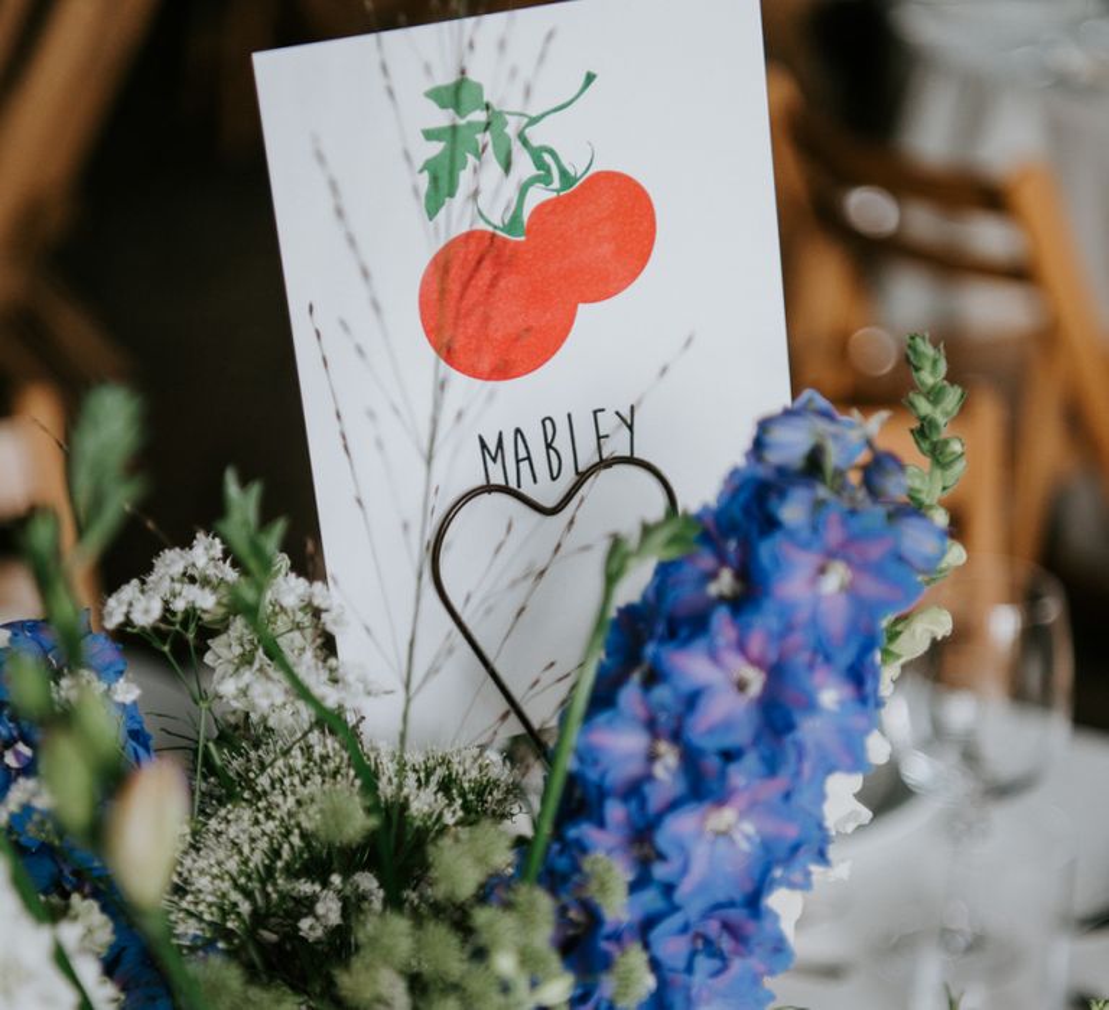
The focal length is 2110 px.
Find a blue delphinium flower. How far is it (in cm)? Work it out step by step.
Location: (737, 714)
Endpoints: (607, 1009), (849, 420)
Apparent size = sqrt((849 - 607)**2 + (1009 - 420)**2) = 637 px
Actual size ~ 15.3 cm
Depth = focal length * actual size / apparent size = 2110 * 15.3 / 637 = 50.7 cm
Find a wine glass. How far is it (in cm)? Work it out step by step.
Location: (981, 756)
Endpoints: (959, 986), (1002, 557)
Apparent size = sqrt((1002 - 959)**2 + (986 - 557)**2) = 431 px
Actual size ~ 20.9 cm
Depth = focal length * actual size / apparent size = 2110 * 20.9 / 431 = 102.3 cm
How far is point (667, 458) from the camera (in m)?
0.634
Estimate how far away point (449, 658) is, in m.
0.626
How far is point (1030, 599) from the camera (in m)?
1.026
